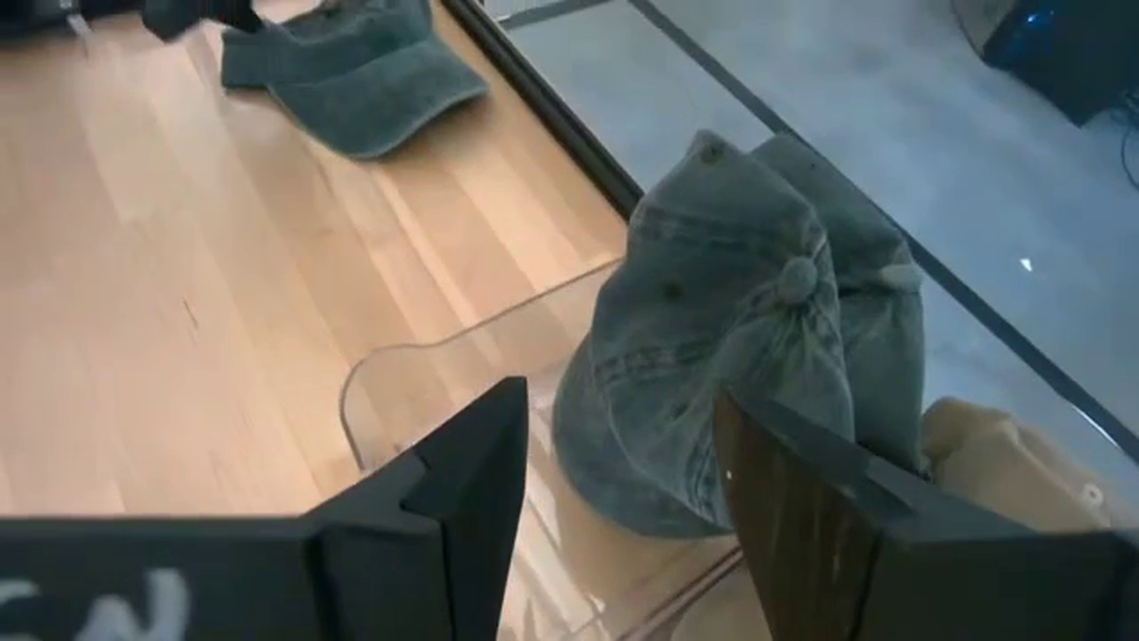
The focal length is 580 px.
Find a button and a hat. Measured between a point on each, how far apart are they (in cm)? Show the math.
Button: at (796, 285), depth ≈ 19.7 cm
Hat: at (718, 300), depth ≈ 23.4 cm
Offset across the image ≈ 1.8 cm
Depth offset = 23.4 - 19.7 = 3.7 cm
Straight-line distance = sqrt(offset across the image^2 + depth offset^2) = sqrt(1.8^2 + 3.7^2) = 4.1 cm
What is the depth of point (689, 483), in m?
0.22
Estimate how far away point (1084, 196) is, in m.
1.92
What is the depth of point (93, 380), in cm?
36.1
